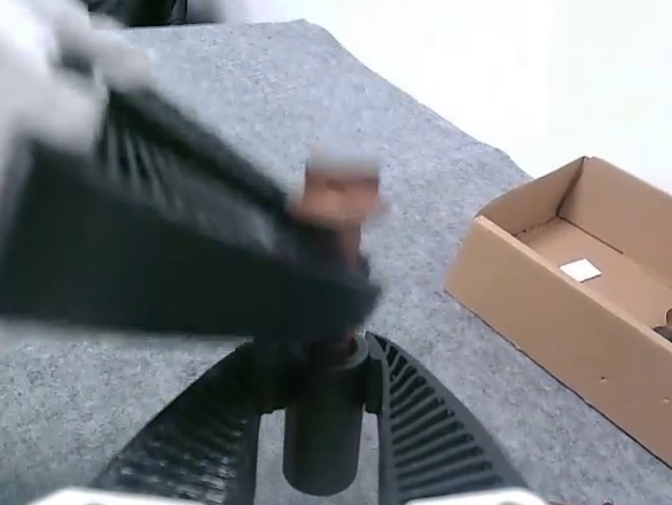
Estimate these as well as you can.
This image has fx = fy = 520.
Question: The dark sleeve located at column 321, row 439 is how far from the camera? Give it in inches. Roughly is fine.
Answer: About 5in from the camera.

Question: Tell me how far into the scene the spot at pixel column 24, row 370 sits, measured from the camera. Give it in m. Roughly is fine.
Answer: The camera is 0.27m from the spot at pixel column 24, row 370.

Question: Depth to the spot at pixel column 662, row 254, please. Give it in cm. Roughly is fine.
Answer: About 42cm from the camera.

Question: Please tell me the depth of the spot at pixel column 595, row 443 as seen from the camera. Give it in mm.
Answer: It's about 298mm away.

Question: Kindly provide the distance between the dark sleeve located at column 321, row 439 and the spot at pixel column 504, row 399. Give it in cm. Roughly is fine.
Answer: approx 21cm

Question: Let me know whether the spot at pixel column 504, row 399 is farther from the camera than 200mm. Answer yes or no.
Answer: yes

